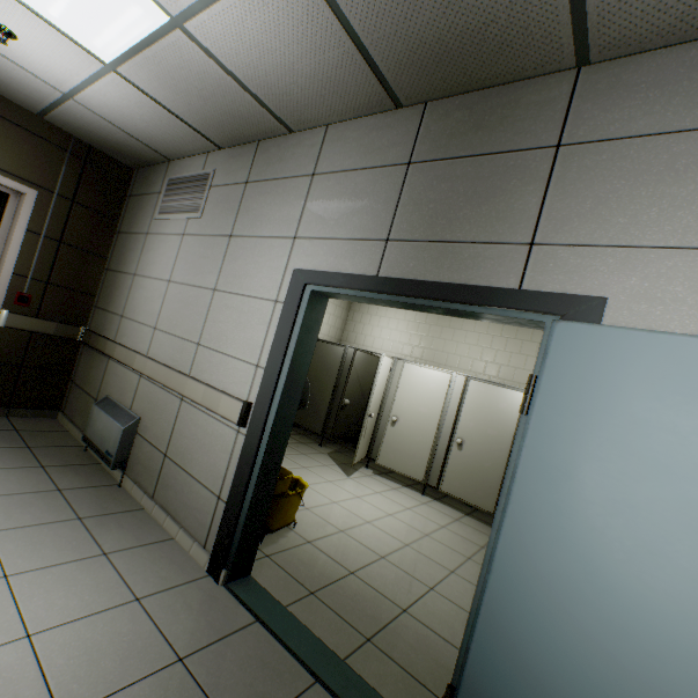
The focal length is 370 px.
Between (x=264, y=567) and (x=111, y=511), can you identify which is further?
(x=111, y=511)

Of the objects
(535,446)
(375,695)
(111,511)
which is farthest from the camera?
(111,511)

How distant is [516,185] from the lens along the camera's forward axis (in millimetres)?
1834

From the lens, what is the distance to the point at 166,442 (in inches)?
125

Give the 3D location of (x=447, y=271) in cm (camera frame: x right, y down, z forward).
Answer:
(52, -41, 196)

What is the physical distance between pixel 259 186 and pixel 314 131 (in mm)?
631

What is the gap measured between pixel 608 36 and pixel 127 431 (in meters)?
4.19

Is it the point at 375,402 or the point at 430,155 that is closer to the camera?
the point at 430,155

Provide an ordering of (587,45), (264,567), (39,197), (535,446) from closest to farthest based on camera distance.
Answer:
(535,446), (587,45), (264,567), (39,197)

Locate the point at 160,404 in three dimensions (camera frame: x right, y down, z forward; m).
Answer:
(-1.70, 0.50, 3.35)

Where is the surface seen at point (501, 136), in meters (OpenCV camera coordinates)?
(0.80, -1.11, 1.93)

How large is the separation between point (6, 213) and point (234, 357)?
11.2 feet

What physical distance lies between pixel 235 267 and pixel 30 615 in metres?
2.44

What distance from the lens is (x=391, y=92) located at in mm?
2254

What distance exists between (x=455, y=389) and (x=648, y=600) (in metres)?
4.57

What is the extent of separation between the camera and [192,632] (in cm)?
202

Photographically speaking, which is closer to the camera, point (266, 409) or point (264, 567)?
point (266, 409)

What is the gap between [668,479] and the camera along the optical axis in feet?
3.96

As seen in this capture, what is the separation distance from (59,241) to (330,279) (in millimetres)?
3862

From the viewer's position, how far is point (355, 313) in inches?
339

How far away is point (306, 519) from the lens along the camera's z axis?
3.78 metres

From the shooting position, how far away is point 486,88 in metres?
2.03

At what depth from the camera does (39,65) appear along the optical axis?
9.91 feet
